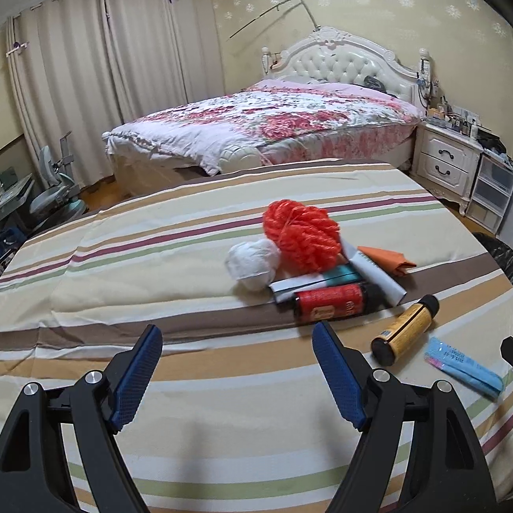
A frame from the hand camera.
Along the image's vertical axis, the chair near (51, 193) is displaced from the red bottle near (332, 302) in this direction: up.
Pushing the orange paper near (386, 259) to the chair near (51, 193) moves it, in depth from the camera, farther
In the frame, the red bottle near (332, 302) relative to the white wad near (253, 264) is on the right.
